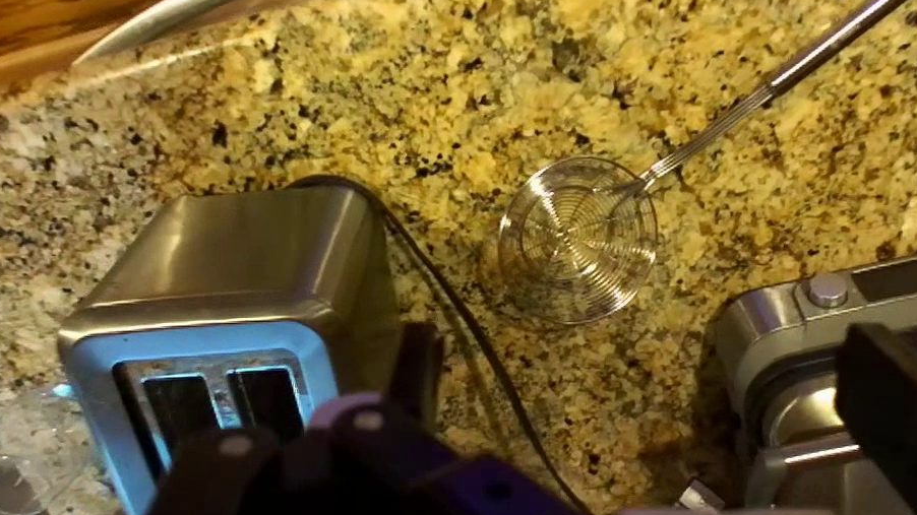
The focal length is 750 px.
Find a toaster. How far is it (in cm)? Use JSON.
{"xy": [233, 327], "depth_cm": 46.0}
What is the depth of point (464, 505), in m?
0.089
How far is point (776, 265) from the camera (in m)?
0.678
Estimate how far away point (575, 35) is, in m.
0.572
